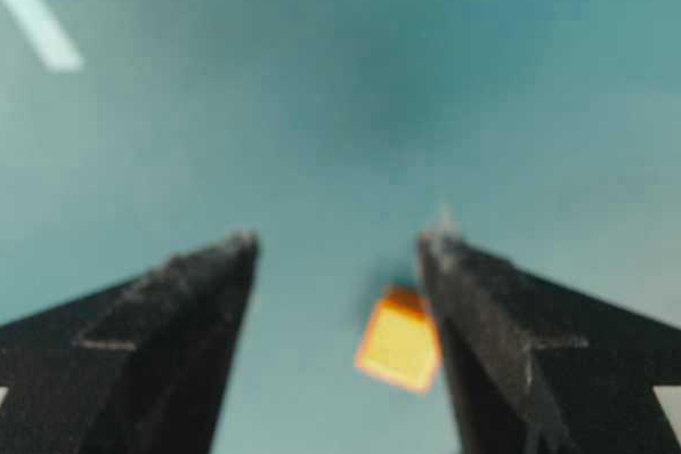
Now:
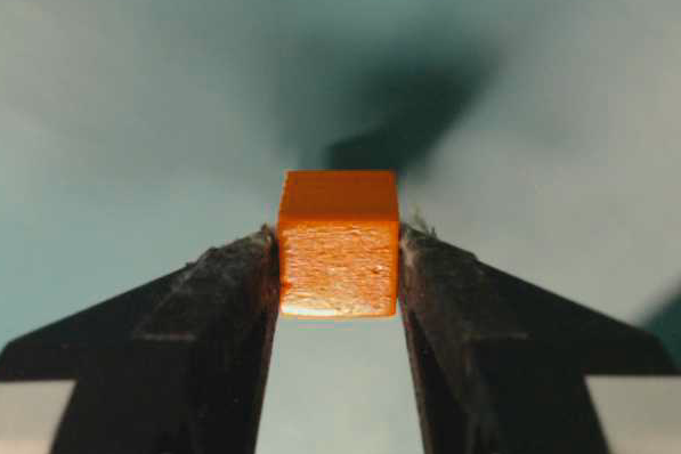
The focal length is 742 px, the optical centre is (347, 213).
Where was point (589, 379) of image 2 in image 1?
on the gripper
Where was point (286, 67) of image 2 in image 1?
[361, 136]
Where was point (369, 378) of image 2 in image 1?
[349, 367]
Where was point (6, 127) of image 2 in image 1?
[175, 123]
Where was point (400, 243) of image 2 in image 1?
moved
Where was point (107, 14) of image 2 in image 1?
[264, 74]
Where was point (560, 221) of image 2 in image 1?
hidden
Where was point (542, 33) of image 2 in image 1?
[522, 161]
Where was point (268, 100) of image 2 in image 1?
[343, 154]
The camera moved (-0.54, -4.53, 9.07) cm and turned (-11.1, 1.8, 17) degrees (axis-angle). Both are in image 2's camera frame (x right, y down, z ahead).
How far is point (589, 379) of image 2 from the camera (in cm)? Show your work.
Same point in image 1: it moves with the camera, so can't triangulate
Estimated depth ≈ 7.9 cm
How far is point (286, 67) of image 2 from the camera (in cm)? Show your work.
Same point in image 1: (361, 136)
Lens distortion: small
Without the rotation = (361, 136) rotated by (11.1, -1.8, -17) degrees = (292, -9)
Parallax in y = -9 - 67 = -76 px
Pixels from centre = -9 - 213 = -222 px
Depth = (focal length · move down - pixels from centre · move ahead) / parallax = (742 · (-4.53) - (-222) · 9.07) / (-76) = (-3361.26 - (-2013.54)) / (-76) = -1347.72 / (-76) = 17.7 cm
